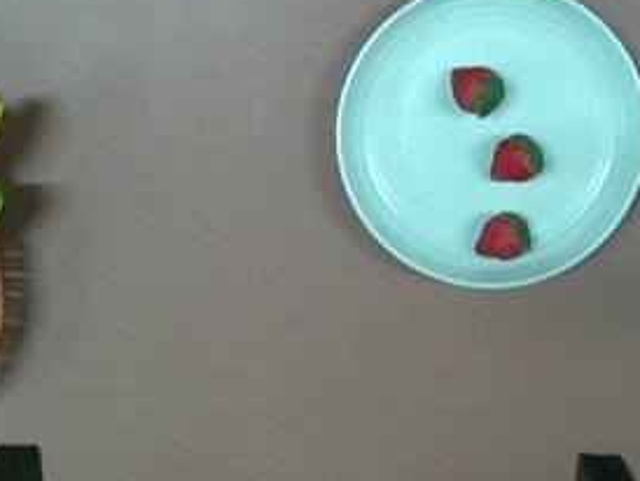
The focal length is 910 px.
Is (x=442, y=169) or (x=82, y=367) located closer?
(x=442, y=169)

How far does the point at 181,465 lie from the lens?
2.191ft

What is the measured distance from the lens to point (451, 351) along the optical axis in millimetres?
629

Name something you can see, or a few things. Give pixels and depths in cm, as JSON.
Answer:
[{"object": "plate", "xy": [409, 157], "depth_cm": 59.7}, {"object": "strawberries", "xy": [517, 157], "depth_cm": 57.7}]

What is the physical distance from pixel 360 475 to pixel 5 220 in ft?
1.01

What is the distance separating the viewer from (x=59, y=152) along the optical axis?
24.79 inches

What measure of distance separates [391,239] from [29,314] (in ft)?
0.87

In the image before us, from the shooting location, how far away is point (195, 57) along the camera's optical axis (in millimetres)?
606

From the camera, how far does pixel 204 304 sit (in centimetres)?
64.1

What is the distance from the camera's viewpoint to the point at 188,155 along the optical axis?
621mm

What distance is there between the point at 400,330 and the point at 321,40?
20.5cm

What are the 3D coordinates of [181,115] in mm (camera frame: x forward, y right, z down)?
(616, -94, -86)

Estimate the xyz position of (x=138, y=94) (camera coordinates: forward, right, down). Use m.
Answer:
(0.616, -0.122, -0.100)

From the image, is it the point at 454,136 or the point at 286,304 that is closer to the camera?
the point at 454,136

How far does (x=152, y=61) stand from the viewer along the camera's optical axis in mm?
610

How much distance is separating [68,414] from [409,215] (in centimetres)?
28.5

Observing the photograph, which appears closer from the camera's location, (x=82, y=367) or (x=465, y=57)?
(x=465, y=57)

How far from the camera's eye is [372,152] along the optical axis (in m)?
0.59
